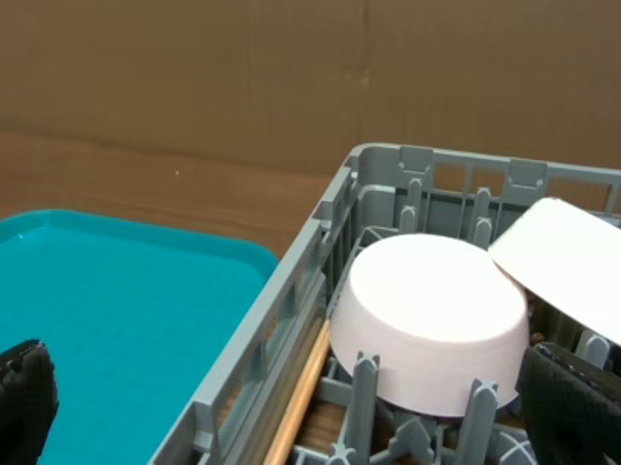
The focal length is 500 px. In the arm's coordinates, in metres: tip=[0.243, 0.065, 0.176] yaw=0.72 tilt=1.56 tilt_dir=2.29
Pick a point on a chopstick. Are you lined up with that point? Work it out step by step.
Chopstick: pixel (299, 392)
Spot straight below the gripper: below the picture
Gap right in the picture: about 0.008 m
Gap up in the picture: about 0.135 m
Picture right, in the arm's axes = (cos(yaw), sin(yaw)) = (cos(0.72), sin(0.72)) = (0.752, 0.659)
Picture up, in the arm's axes = (-sin(yaw), cos(yaw)) = (-0.659, 0.752)
Move = gap right * picture right + gap up * picture up = 0.008 * (0.752, 0.659) + 0.135 * (-0.659, 0.752) = (-0.083, 0.107) m
Target = tip + move = (0.243, 0.065) + (-0.083, 0.107) = (0.160, 0.172) m
Distance to move = sqrt((-0.083)^2 + 0.107^2) = 0.135 m
Lined up (within 0.02 m)? 0.135 >= 0.02, so no
